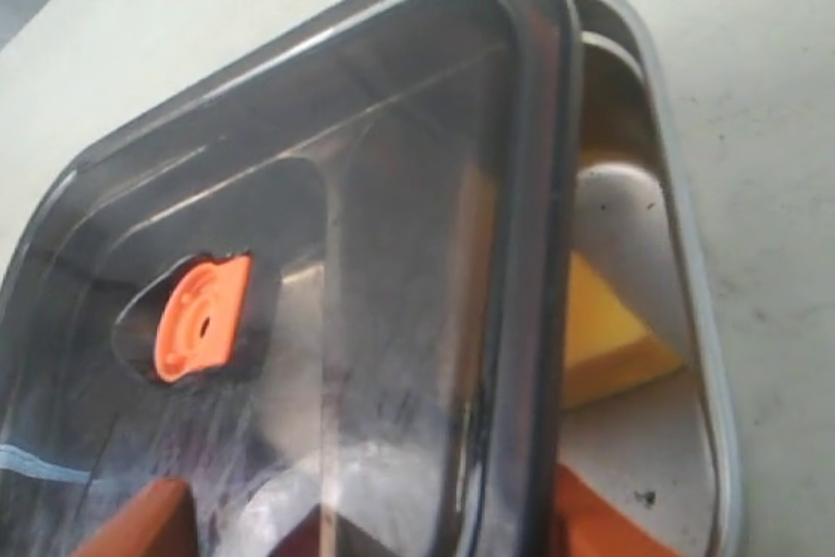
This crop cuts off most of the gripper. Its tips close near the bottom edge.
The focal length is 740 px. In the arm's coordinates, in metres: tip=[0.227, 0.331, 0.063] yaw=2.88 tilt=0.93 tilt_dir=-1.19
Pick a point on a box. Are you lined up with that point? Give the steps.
Box: pixel (699, 376)
Going straight down, the gripper lands at: (363, 535)
Gap right in the image ≈ 0.037 m
Gap up in the image ≈ 0.040 m
Image right, in the arm's axes = (cos(yaw), sin(yaw)) = (cos(2.88), sin(2.88)) = (-0.966, 0.259)
Image up, in the arm's axes = (-sin(yaw), cos(yaw)) = (-0.259, -0.966)
Move = gap right * image right + gap up * image up = 0.037 * (-0.966, 0.259) + 0.040 * (-0.259, -0.966) = (-0.046, -0.029) m
New position = tip + move = (0.227, 0.331) + (-0.046, -0.029) = (0.181, 0.302) m
Length of the move = sqrt((-0.046)^2 + (-0.029)^2) = 0.054 m
Lined up (within 0.02 m)? 0.054 >= 0.02, so no
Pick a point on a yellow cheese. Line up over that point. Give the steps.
Yellow cheese: pixel (603, 342)
Going straight down, the gripper lands at: (363, 535)
Gap right in the image ≈ 0.022 m
Gap up in the image ≈ 0.045 m
Image right, in the arm's axes = (cos(yaw), sin(yaw)) = (cos(2.88), sin(2.88)) = (-0.966, 0.259)
Image up, in the arm's axes = (-sin(yaw), cos(yaw)) = (-0.259, -0.966)
Move = gap right * image right + gap up * image up = 0.022 * (-0.966, 0.259) + 0.045 * (-0.259, -0.966) = (-0.033, -0.038) m
New position = tip + move = (0.227, 0.331) + (-0.033, -0.038) = (0.194, 0.293) m
Length of the move = sqrt((-0.033)^2 + (-0.038)^2) = 0.050 m
Lined up already (within 0.02 m)? 0.050 >= 0.02, so no
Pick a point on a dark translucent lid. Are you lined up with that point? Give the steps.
Dark translucent lid: pixel (328, 270)
Going straight down, the gripper lands at: (363, 535)
Gap right in the image ≈ -0.015 m
Gap up in the image ≈ 0.054 m
Image right, in the arm's axes = (cos(yaw), sin(yaw)) = (cos(2.88), sin(2.88)) = (-0.966, 0.259)
Image up, in the arm's axes = (-sin(yaw), cos(yaw)) = (-0.259, -0.966)
Move = gap right * image right + gap up * image up = -0.015 * (-0.966, 0.259) + 0.054 * (-0.259, -0.966) = (0.001, -0.056) m
New position = tip + move = (0.227, 0.331) + (0.001, -0.056) = (0.228, 0.275) m
Length of the move = sqrt(0.001^2 + (-0.056)^2) = 0.056 m
Lined up (within 0.02 m)? 0.056 >= 0.02, so no
